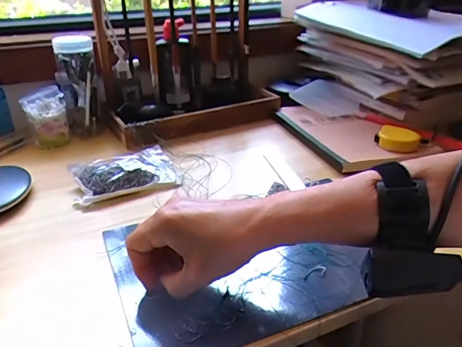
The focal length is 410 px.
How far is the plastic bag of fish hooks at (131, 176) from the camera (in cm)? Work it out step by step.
Opposite edges: (72, 204), (181, 178)
Physical span ≈ 15.2 cm
Span in pixels = √((181 - 72)² + (204 - 178)²) = 112 px
Distance from the camera = focal length × physical span / span in pixels = 410 × 15.2 / 112 = 55.6 cm
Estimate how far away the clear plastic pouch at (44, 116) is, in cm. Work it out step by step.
Opposite edges: (38, 90), (62, 145)
Physical span ≈ 9.6 cm
Span in pixels = √((62 - 38)² + (145 - 90)²) = 60 px
Distance from the camera = focal length × physical span / span in pixels = 410 × 9.6 / 60 = 65.6 cm
